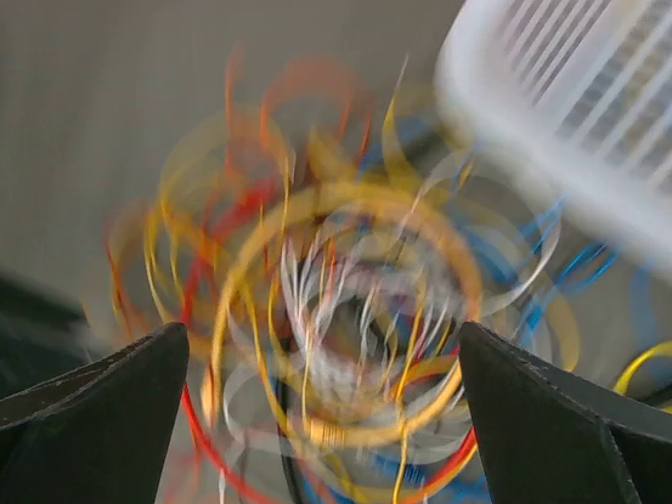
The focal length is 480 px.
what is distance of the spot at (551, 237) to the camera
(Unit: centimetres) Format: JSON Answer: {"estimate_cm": 29.2}
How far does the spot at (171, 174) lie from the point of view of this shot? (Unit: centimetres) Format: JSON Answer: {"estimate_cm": 38.5}
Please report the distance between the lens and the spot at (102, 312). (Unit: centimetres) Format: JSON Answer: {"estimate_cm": 39.1}
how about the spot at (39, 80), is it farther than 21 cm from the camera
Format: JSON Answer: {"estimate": true}
